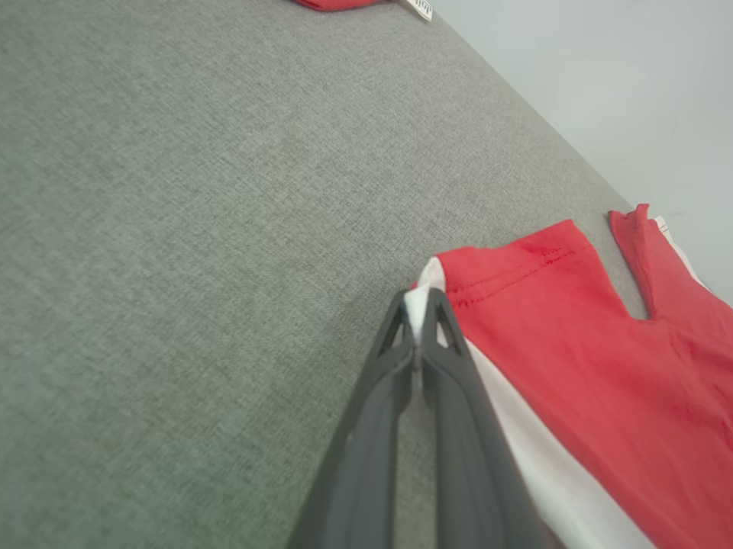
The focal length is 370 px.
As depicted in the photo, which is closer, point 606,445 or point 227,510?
point 227,510

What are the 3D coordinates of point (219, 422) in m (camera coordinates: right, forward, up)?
(-0.042, 0.110, -0.043)

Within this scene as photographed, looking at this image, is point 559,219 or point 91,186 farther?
point 559,219

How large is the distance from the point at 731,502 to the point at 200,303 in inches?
11.04

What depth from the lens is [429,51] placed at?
28.8 cm

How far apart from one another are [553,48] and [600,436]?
0.521m

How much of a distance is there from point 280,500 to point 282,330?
0.169ft

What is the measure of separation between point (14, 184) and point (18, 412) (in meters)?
0.068

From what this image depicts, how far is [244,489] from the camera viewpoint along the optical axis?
105mm

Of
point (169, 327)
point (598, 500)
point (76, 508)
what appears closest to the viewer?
point (76, 508)

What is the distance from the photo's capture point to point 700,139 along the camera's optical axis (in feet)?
1.473

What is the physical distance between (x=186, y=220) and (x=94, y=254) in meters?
0.028

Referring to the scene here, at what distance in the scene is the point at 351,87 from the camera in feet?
0.683

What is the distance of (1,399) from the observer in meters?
0.095

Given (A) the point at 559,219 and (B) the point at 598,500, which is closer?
(B) the point at 598,500

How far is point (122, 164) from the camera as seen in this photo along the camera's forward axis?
0.135 meters

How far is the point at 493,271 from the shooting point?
0.179m

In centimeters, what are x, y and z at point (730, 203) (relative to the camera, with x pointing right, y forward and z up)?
(52.3, 46.7, 10.5)

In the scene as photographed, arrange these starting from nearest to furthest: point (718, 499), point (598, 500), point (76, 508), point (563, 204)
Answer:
point (76, 508) → point (598, 500) → point (718, 499) → point (563, 204)

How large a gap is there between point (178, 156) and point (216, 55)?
6.5 cm

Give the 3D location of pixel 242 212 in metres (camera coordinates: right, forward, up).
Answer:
(-0.045, 0.144, 0.023)

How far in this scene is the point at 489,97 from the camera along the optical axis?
29.5cm

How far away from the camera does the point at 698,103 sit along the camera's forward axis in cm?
43.0
